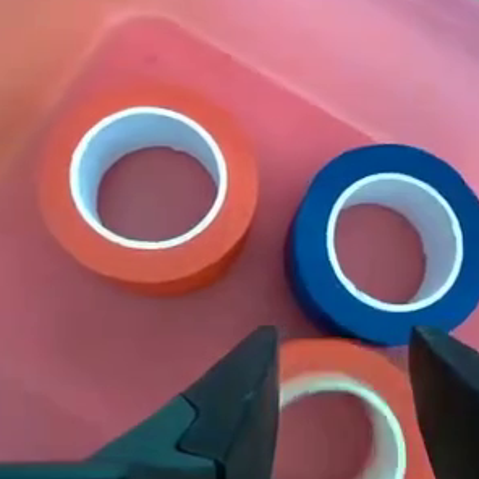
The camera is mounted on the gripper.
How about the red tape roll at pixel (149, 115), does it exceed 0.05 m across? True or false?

true

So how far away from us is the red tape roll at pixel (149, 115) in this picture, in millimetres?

157 mm

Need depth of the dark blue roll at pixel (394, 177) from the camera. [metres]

0.17 m

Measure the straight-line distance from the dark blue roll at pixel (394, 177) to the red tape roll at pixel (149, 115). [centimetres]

8 cm

